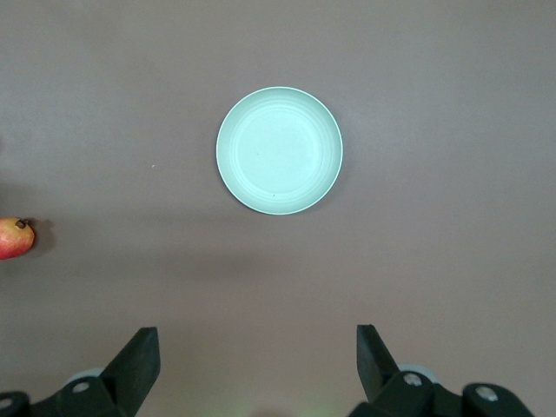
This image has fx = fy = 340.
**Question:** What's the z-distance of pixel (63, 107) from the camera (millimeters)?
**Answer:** 615 mm

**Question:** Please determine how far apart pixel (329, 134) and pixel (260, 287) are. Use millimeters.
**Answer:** 319 mm

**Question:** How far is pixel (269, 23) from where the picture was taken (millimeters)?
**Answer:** 588 mm

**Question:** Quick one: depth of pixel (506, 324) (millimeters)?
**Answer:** 655 mm

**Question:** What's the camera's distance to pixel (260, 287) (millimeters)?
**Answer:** 655 mm

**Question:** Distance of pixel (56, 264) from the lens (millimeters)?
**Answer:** 657 mm

